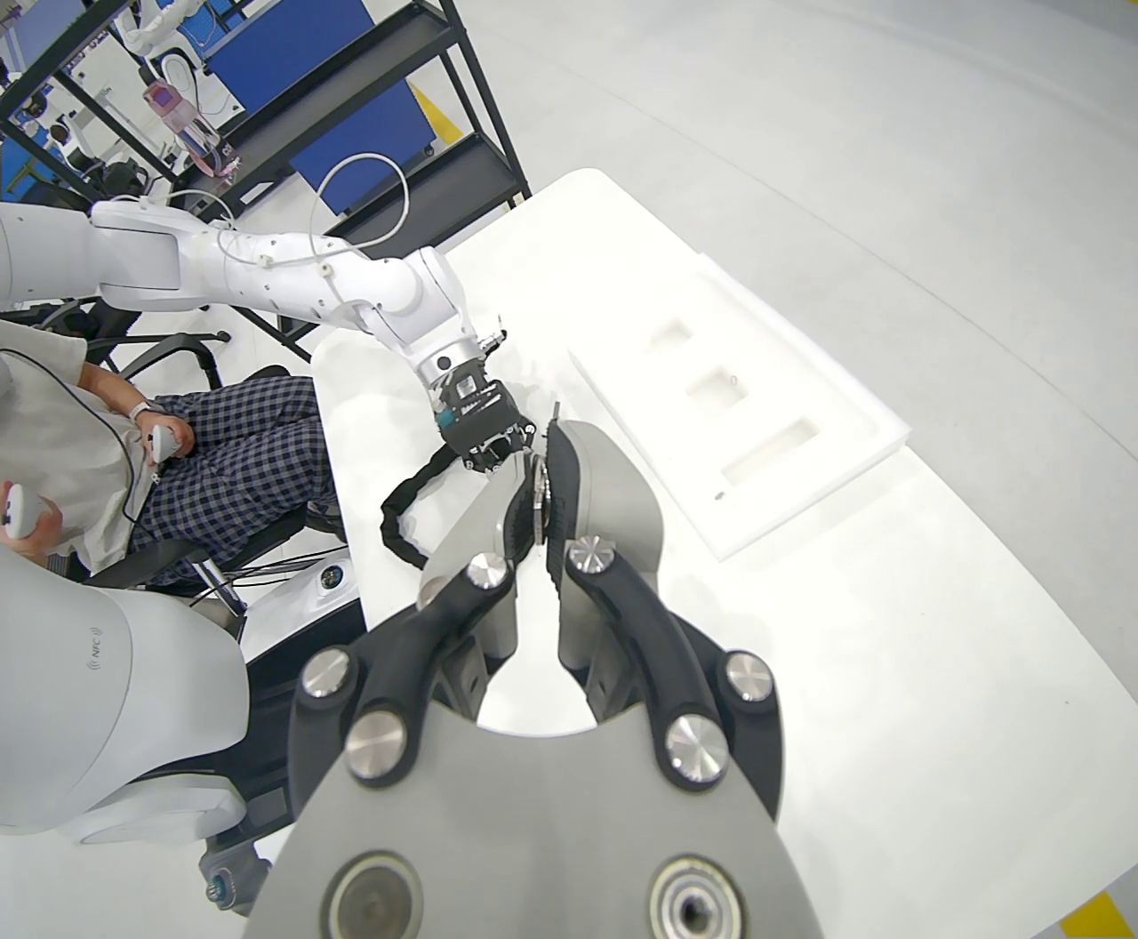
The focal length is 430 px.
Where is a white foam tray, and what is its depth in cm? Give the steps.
Position in the image: (744, 419)
Opposite edges: (642, 454), (803, 335)
Size in the image = √((803 − 642)² + (454 − 335)²) = 200 px
Actual size ≈ 20.7 cm
Depth = focal length × actual size ÷ size in the image = 430 × 20.7 ÷ 200 = 44.5 cm
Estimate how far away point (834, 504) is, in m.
0.39
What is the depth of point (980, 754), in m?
0.29
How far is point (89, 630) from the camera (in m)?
0.35
